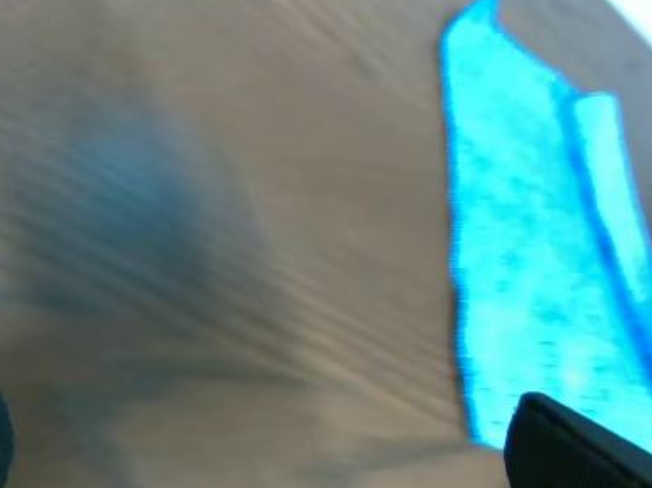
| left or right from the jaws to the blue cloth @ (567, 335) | Right. |
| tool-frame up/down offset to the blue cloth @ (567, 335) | Down: 5.7 inches. |
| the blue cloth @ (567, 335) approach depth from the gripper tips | 8.5 inches. |
